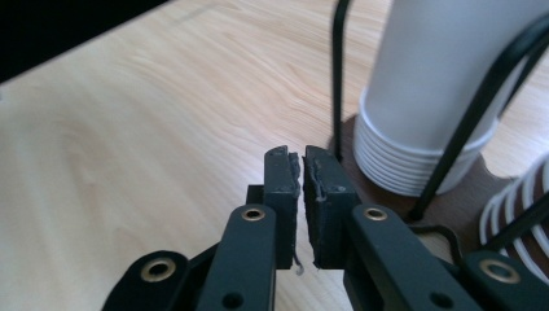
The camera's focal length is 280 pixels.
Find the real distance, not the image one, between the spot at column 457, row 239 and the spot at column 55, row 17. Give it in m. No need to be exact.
0.61 m
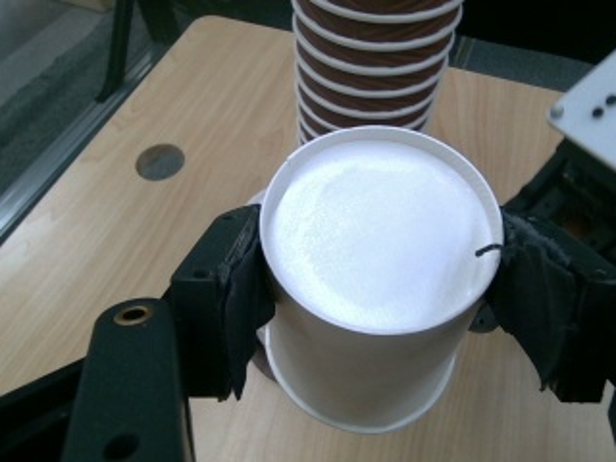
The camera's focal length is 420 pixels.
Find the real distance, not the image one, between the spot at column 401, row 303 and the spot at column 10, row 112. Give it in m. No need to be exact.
1.75 m
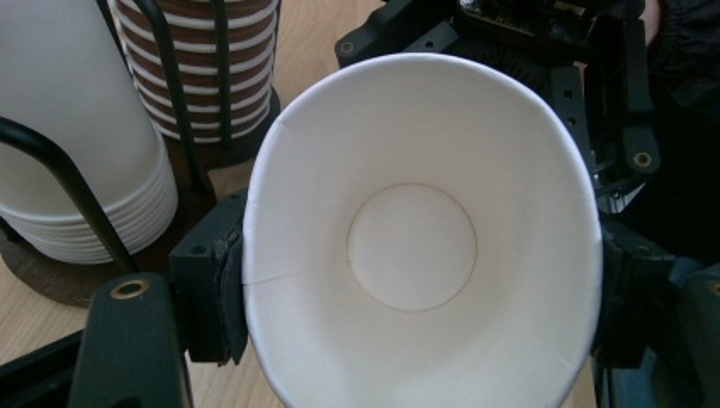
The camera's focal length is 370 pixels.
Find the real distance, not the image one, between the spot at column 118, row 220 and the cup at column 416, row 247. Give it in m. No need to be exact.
0.15 m
